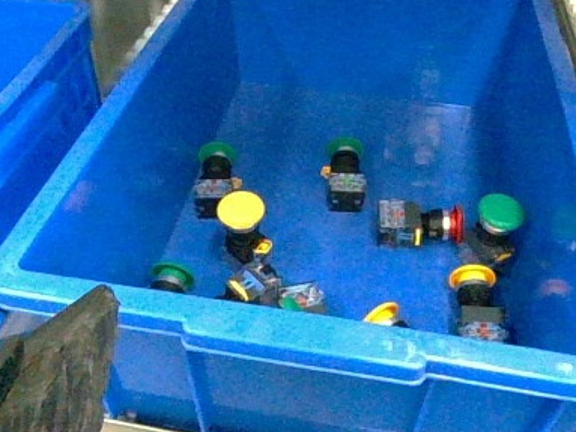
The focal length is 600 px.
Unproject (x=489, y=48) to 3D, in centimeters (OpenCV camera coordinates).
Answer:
(22.9, -19.0, 66.5)

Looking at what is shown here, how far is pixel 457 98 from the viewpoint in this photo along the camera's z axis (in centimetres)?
71.4

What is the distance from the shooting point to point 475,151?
0.66m

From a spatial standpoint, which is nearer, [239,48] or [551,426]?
[551,426]

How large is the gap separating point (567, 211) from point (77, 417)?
15.15 inches

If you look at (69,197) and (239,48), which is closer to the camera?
(69,197)

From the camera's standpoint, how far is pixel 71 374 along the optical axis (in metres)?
0.09

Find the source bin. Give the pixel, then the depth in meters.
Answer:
(277, 331), 0.304 meters

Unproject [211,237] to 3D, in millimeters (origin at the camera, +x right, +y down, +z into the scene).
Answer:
(-71, 19, 565)

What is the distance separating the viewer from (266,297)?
0.50 metres

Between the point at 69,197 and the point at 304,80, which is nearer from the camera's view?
the point at 69,197

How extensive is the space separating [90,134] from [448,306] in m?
0.32

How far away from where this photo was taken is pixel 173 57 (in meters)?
0.53

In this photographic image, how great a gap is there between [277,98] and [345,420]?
1.483 feet

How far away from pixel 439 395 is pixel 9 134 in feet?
1.15

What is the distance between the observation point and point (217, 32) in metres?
0.64

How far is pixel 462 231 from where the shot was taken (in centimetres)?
56.2

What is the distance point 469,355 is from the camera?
0.29 meters
